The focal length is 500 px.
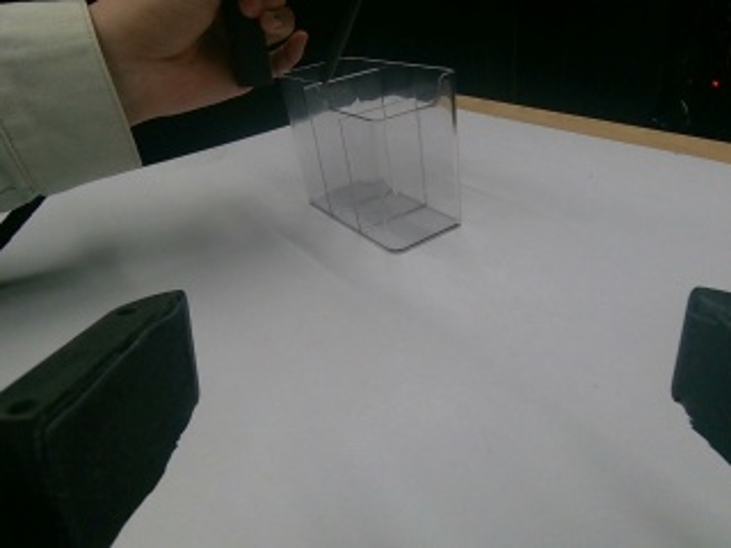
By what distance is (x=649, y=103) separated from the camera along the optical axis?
61.76 inches

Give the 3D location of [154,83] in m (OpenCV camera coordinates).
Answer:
(-0.130, -0.118, 0.312)

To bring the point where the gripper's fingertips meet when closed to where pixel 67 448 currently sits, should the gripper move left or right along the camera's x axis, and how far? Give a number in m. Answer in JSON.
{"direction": "left", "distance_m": 0.049}

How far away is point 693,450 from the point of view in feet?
0.56

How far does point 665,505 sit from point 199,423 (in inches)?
7.23

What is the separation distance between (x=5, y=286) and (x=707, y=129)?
2055 millimetres

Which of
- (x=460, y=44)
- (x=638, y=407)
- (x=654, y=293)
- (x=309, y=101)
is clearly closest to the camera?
(x=638, y=407)

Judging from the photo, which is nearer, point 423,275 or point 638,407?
point 638,407

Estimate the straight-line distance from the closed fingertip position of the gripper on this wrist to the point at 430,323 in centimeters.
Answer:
14.7

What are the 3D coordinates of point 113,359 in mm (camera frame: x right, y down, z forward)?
(-34, 12, 69)

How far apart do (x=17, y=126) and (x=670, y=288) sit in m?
0.38

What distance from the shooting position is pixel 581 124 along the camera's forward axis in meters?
0.54

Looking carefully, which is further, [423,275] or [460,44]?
[460,44]

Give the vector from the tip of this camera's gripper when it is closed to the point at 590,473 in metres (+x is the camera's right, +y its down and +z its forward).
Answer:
(0.066, 0.063, 0.060)

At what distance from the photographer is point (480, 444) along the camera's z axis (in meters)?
0.19

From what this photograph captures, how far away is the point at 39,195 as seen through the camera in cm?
34.9

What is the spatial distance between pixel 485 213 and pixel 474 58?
4.210 feet

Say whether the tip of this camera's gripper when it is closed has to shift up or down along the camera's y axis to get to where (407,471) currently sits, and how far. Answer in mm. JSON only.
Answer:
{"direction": "down", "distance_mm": 66}

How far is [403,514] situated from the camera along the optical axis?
171 mm

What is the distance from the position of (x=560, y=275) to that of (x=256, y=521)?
0.653ft

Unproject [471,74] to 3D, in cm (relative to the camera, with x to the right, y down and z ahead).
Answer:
(32.2, -60.3, 147.9)

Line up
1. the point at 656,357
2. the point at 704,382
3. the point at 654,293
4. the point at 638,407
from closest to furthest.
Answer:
the point at 704,382, the point at 638,407, the point at 656,357, the point at 654,293

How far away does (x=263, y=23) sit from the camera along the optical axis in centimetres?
31.0

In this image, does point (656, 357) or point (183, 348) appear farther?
point (656, 357)

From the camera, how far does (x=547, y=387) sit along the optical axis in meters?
0.21

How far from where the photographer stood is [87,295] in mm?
335

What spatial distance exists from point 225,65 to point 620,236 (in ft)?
0.90
